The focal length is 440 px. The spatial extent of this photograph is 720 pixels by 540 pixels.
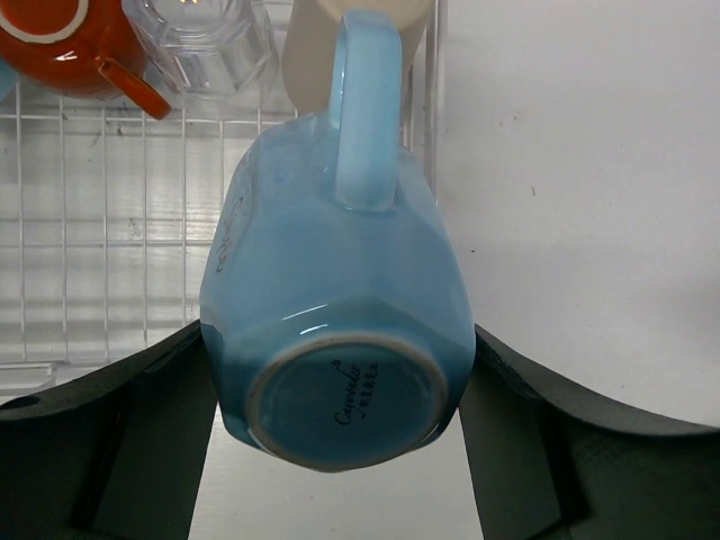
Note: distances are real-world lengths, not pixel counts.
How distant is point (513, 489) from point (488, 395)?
2.2 centimetres

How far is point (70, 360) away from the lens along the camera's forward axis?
0.347 m

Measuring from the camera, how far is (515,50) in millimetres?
376

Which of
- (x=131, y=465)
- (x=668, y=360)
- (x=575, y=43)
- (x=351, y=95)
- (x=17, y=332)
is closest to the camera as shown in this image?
(x=131, y=465)

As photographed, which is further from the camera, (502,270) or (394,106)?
(502,270)

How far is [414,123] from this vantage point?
1.215ft

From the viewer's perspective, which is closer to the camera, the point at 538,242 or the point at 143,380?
the point at 143,380

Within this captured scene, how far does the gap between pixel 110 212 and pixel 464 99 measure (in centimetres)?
30.3

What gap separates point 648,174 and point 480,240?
172mm

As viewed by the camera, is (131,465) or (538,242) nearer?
(131,465)

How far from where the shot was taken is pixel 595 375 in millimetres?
407

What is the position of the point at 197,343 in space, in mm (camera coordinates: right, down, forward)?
(-43, 19, 118)

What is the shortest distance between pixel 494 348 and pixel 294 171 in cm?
7.1

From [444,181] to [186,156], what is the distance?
0.213 meters

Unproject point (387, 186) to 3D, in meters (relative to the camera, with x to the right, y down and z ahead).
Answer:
(0.007, -0.021, 0.106)

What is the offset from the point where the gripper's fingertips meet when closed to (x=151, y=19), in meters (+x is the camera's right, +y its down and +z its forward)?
(-0.096, -0.142, 0.064)

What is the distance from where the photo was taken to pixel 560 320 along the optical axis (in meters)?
0.399

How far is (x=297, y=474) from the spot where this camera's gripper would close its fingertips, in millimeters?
280

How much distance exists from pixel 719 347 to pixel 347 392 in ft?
1.566

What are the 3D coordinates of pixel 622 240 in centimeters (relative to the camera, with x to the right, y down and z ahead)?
(24.3, -3.0, 40.1)

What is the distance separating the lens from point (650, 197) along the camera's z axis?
402 mm

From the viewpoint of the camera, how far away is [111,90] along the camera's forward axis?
27.2cm

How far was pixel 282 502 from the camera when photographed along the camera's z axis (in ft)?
1.237

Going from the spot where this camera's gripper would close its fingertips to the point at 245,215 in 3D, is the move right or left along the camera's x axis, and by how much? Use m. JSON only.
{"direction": "left", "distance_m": 0.024}

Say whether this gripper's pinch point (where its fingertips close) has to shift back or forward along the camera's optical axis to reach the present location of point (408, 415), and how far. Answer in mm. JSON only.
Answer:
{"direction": "back", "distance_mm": 39}

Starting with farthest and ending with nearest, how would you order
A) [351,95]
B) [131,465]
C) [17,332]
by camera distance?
[17,332] > [351,95] > [131,465]

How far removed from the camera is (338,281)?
0.095 metres
